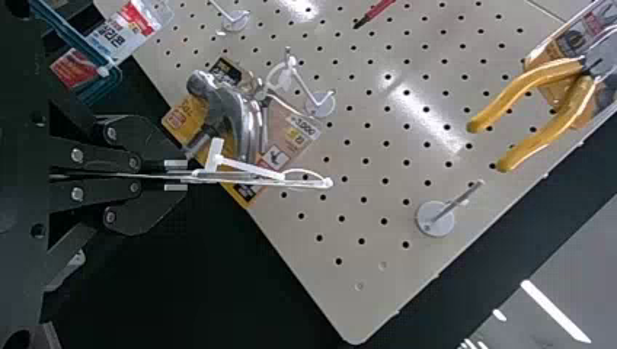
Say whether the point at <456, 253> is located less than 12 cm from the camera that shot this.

Nope

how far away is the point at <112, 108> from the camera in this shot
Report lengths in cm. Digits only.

41

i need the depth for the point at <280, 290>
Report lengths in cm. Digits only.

31

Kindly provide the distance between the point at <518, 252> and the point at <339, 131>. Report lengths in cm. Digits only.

21

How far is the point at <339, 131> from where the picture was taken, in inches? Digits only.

14

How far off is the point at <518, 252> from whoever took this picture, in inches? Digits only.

12

